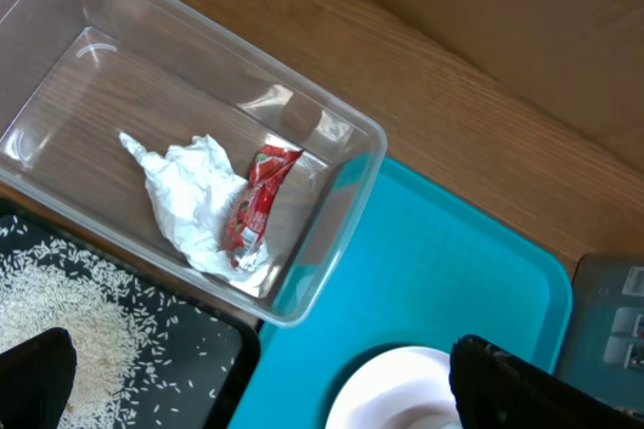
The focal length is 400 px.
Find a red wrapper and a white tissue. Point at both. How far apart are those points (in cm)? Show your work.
Red wrapper: at (276, 159), depth ≈ 39.2 cm
White tissue: at (195, 186), depth ≈ 34.6 cm
Gap across the image ≈ 7.8 cm
Depth gap = 39.2 − 34.6 = 4.6 cm
Distance = √(gap across the image² + depth gap²) = √(7.8² + 4.6²) = 9.1 cm
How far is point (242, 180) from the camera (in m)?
0.375
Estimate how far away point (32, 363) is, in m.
0.078
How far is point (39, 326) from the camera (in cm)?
34.0
